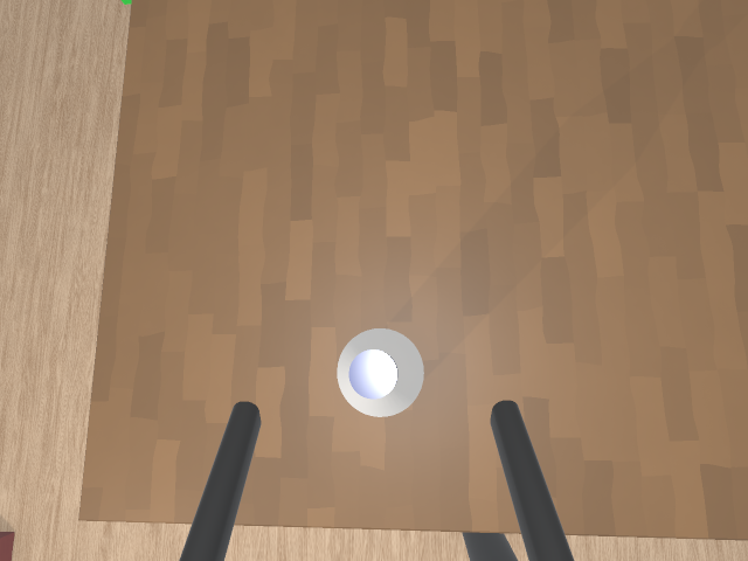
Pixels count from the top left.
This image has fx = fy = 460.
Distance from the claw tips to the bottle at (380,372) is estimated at 13.0 cm.
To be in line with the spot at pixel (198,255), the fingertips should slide 20.0 cm left.
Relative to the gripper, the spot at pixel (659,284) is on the right.
